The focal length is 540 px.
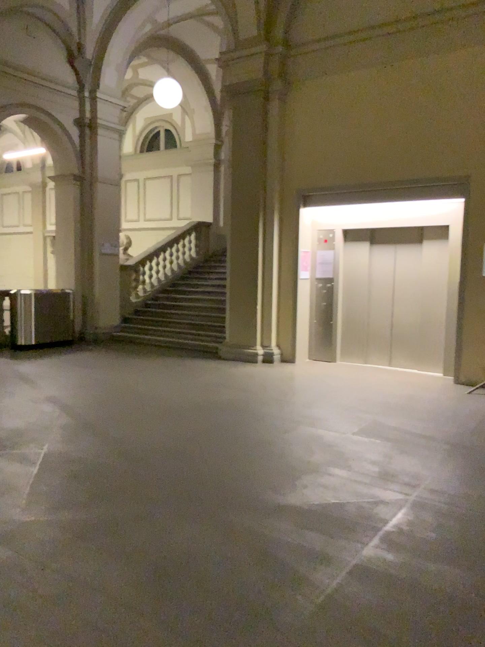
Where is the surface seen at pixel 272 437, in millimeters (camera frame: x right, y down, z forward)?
(263, 1013, 4523)

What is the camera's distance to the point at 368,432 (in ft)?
15.4

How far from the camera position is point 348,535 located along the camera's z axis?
2857 millimetres

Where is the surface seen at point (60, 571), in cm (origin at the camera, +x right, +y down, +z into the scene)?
(-83, 116, 246)

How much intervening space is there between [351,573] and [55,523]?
1.58 metres

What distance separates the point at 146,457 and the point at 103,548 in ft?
4.27

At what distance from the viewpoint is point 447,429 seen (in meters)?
4.75

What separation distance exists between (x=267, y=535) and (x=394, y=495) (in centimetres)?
99

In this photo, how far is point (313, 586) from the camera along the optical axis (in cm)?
239

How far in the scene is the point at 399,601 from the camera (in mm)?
2297

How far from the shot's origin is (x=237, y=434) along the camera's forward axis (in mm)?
4574

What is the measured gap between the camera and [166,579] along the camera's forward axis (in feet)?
7.91

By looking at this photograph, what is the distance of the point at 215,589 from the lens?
92.4 inches

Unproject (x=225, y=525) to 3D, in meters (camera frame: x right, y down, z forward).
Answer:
(-0.09, 1.14, 2.93)

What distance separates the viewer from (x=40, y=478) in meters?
3.55
